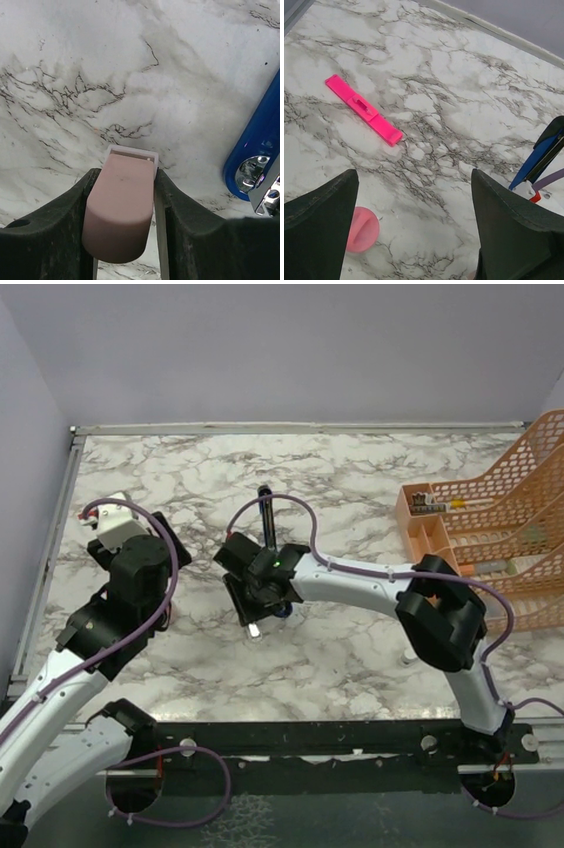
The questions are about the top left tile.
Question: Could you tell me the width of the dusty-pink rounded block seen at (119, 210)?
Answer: To grasp the dusty-pink rounded block seen at (119, 210), the gripper must open about 2.5 cm.

